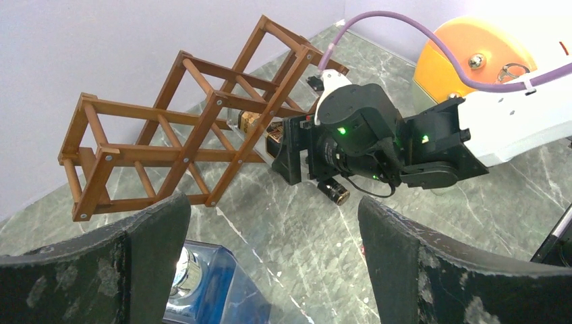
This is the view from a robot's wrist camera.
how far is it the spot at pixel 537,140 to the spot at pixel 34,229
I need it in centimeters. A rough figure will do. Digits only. 79
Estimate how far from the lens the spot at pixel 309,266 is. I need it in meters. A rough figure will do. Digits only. 0.48
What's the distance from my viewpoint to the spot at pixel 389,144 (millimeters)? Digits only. 310
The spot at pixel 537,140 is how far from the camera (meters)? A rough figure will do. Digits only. 0.25
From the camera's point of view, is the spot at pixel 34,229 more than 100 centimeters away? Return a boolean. false
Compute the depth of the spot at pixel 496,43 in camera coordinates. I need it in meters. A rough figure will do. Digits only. 0.40
